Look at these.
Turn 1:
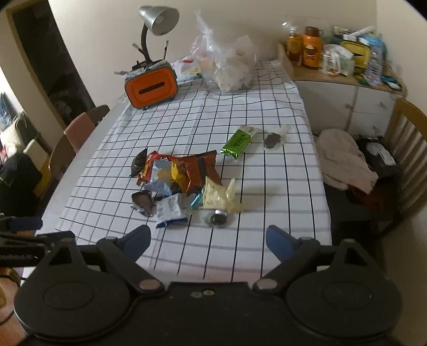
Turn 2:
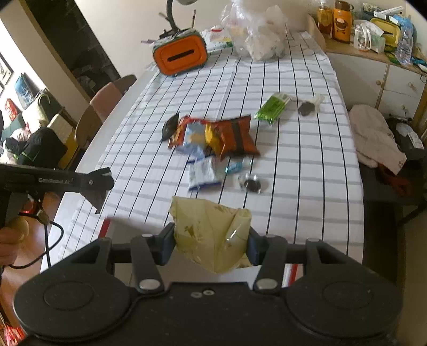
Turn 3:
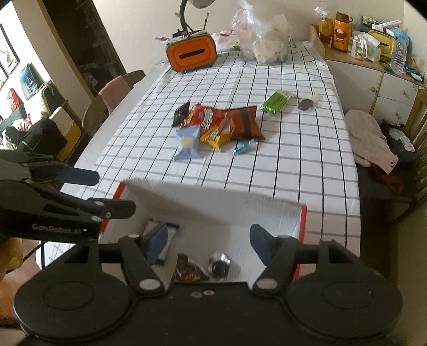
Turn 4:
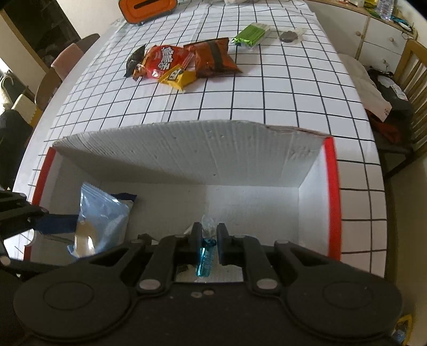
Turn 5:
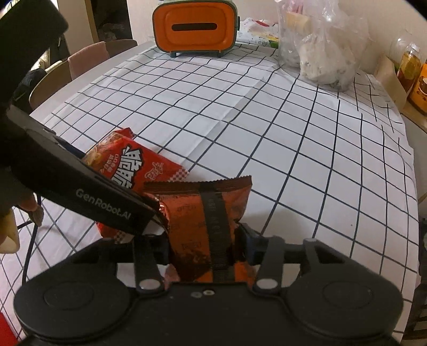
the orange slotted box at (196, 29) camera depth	34 centimeters
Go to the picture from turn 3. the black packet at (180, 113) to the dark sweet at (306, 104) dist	34 centimeters
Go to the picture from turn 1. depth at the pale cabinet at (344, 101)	65 centimeters
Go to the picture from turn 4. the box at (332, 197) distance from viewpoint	10 centimeters
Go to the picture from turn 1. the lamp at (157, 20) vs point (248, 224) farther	the lamp at (157, 20)
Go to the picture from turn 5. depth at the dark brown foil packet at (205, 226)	11 centimeters
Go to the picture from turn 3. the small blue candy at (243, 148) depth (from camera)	41 centimeters
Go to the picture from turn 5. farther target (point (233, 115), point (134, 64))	point (134, 64)
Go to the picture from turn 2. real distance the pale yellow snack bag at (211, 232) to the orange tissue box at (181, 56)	69 centimeters
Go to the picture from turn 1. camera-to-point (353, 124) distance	72 centimeters
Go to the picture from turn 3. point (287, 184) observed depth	35 centimeters
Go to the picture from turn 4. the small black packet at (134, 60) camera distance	34 centimeters
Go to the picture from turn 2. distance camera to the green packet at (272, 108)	42 centimeters
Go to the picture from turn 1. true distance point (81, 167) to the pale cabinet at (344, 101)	105 centimeters
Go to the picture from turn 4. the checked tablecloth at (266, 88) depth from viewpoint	28 centimeters
